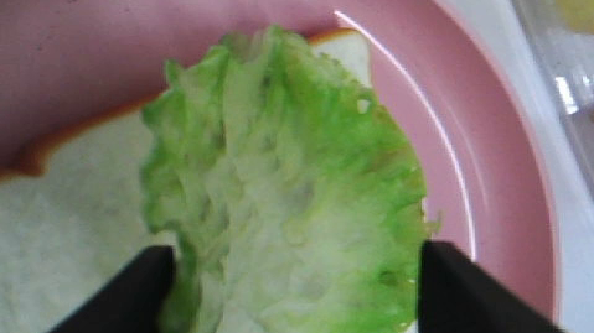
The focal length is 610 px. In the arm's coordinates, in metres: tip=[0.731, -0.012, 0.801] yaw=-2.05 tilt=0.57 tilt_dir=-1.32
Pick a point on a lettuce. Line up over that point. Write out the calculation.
Lettuce: at (285, 181)
Where the gripper would land: (197, 236)
Offset right in the picture ≈ 0.015 m
Offset up in the picture ≈ 0.018 m
Picture right, in the arm's axes = (cos(yaw), sin(yaw)) = (cos(-2.05), sin(-2.05)) = (-0.461, -0.887)
Picture up, in the arm's axes = (-sin(yaw), cos(yaw)) = (0.887, -0.461)
Move = offset right × picture right + offset up × picture up = 0.015 × (-0.461, -0.887) + 0.018 × (0.887, -0.461) = (0.009, -0.022) m
New position = tip + move = (0.731, -0.012) + (0.009, -0.022) = (0.740, -0.034) m
Length of the move = √(0.009² + (-0.022)²) = 0.024 m
Lined up before the move (within 0.02 m)? 0.024 ≥ 0.02, so no
